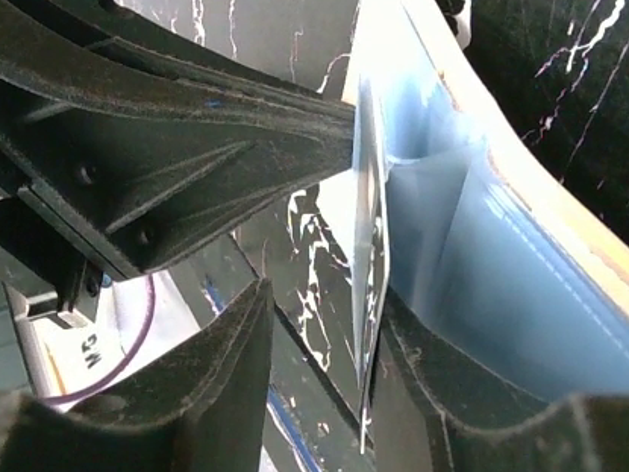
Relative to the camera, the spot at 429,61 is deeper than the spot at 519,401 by 2.6 inches.
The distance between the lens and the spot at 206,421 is 2.7 inches.
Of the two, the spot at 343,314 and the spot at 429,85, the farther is the spot at 343,314.
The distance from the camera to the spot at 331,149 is 6.8 inches.
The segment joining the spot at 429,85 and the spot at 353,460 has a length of 7.9 inches.
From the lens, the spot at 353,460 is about 11.1 inches away.
